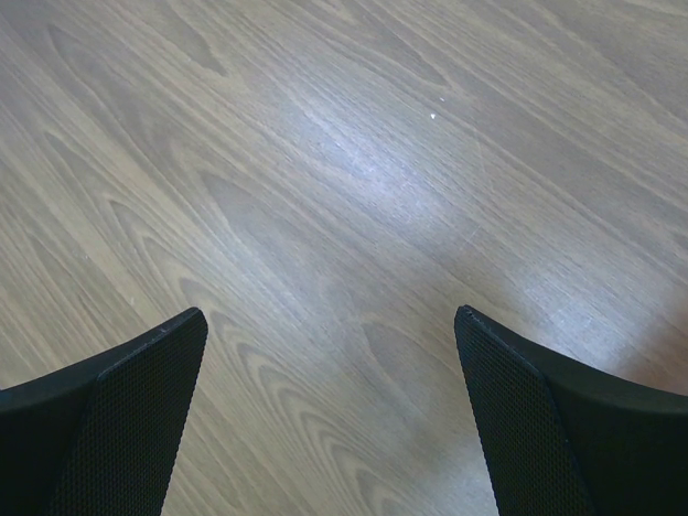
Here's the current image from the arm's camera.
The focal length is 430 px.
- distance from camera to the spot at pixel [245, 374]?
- 28.2 cm
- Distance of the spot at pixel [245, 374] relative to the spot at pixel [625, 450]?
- 25.0 cm
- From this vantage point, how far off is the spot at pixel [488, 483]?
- 23.0 cm
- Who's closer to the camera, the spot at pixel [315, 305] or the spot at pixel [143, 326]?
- the spot at pixel [315, 305]
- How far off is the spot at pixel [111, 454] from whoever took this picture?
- 9.0 cm
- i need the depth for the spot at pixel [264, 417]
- 27.5 cm
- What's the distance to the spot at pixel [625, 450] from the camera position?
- 6.0 cm
